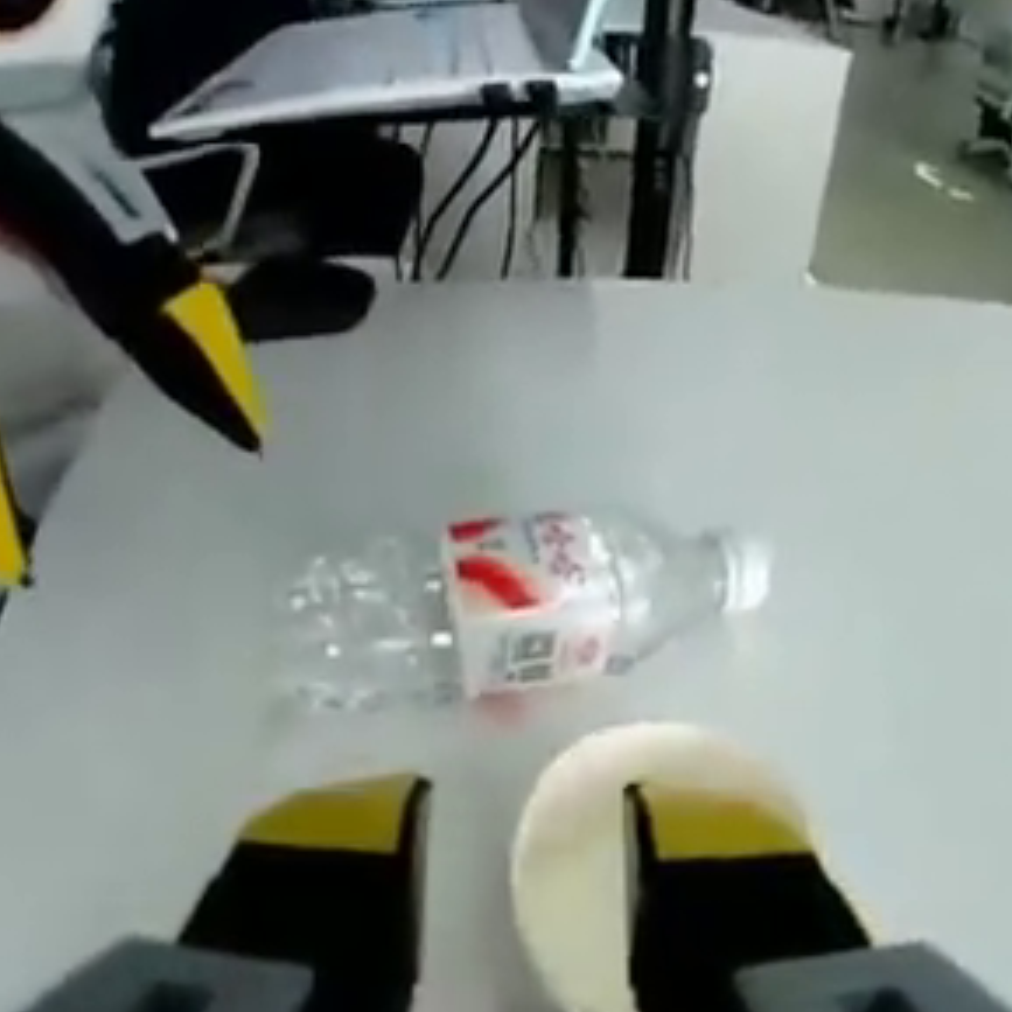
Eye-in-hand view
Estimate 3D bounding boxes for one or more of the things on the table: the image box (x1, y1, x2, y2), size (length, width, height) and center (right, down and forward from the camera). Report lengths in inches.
1. clear plastic bottle: [277, 511, 770, 711], [6.8, 1.8, 2.2], [0.3, 1.6, 9.9] in

